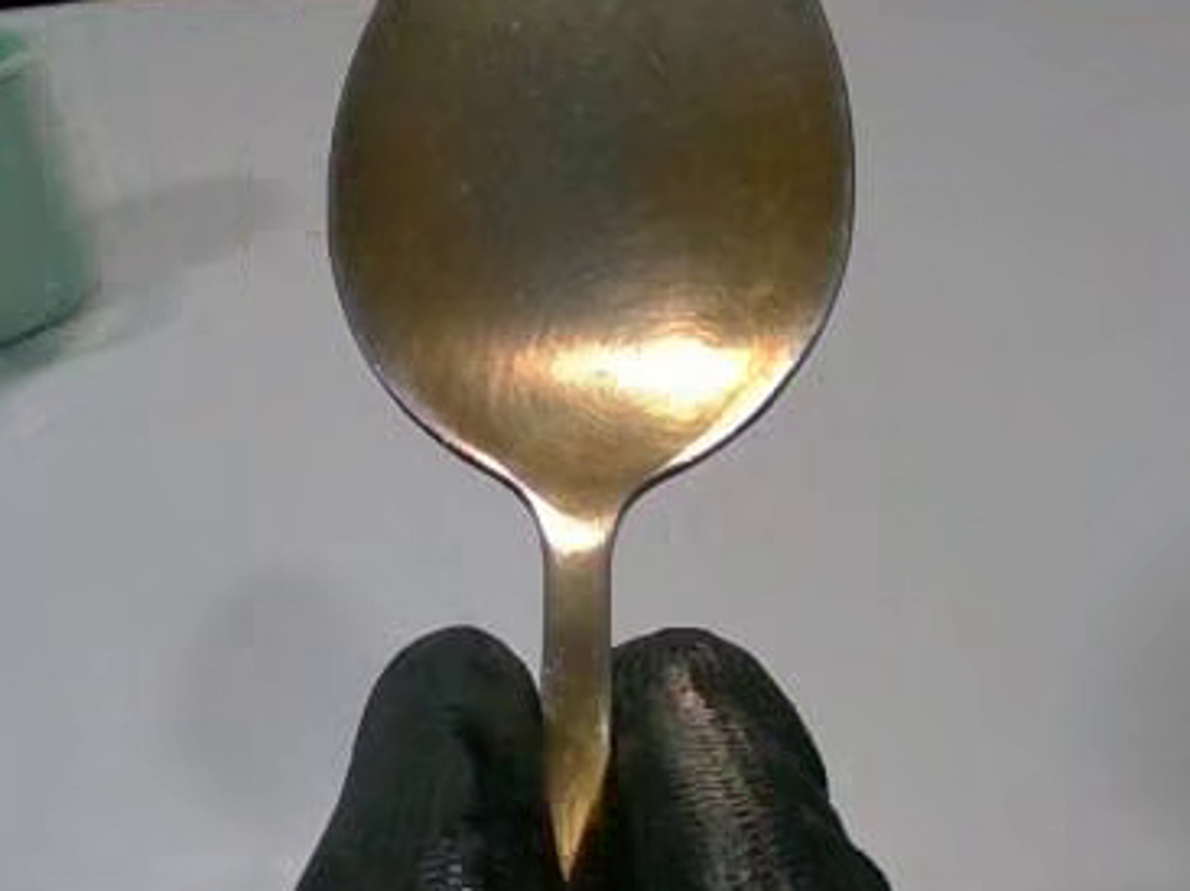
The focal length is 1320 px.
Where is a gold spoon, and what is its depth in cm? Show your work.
Position in the image: (593, 173)
Edges: (359, 344), (814, 344)
Span in the image = 814 - 359 = 455 px
Physical span ≈ 3.9 cm
Depth = focal length * physical span / span in the image = 1320 * 3.9 / 455 = 11.3 cm
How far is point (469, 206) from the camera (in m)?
0.12
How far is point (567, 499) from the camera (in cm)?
11.1
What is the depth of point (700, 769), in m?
0.08
